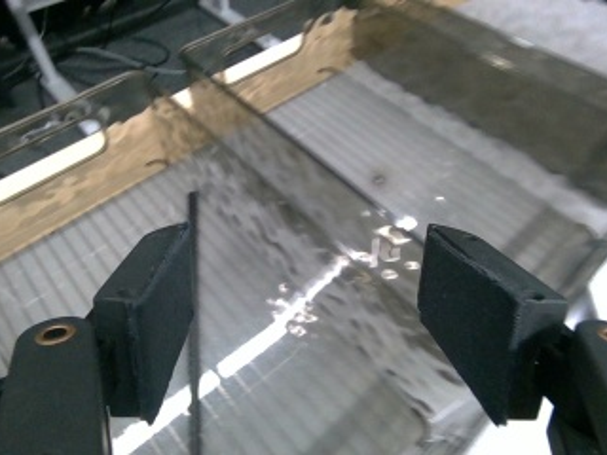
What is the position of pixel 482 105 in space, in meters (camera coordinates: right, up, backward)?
(0.130, 0.090, -0.311)

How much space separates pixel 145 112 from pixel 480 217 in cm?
24.0

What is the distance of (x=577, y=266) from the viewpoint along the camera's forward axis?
27.2 cm

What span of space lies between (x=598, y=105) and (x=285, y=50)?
0.218 meters

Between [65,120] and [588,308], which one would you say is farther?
[588,308]

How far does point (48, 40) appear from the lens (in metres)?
1.515

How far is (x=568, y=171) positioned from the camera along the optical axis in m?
0.293

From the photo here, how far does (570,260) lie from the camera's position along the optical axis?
276 millimetres

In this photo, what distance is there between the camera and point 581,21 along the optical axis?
386 millimetres

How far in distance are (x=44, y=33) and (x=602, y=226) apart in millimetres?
1877

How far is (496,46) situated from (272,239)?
0.668 ft

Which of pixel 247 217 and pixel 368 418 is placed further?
pixel 247 217

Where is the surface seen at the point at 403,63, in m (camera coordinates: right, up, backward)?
(0.081, 0.135, -0.343)

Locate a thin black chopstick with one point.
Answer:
(194, 313)

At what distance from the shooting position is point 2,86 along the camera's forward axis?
112.4 cm

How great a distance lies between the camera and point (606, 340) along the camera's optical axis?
66 mm

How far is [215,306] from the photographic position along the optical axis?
24.0 centimetres
